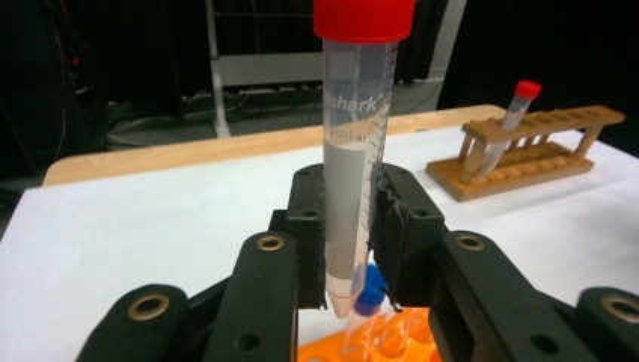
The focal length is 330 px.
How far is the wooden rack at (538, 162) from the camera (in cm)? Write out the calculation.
Actual size ~ 24.1 cm
Opposite edges: (426, 170), (600, 130)
Size in pixels = sqrt((600 - 426)**2 + (170 - 130)**2) = 179 px
Distance from the camera = focal length * actual size / size in pixels = 330 * 24.1 / 179 = 44.4 cm
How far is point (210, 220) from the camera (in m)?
0.33
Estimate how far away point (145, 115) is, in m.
1.86
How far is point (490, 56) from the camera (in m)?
1.31
